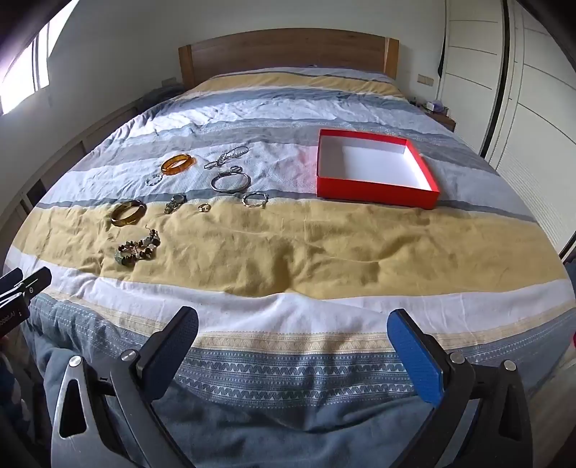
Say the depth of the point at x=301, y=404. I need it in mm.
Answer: 154mm or so.
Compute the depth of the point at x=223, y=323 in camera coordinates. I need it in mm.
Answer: About 207mm.
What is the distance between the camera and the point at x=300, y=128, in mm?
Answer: Approximately 560mm.
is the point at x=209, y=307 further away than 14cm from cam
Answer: Yes
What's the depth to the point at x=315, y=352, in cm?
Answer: Roughly 18.1cm.
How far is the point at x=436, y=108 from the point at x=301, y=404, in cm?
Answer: That's roughly 210.6cm.
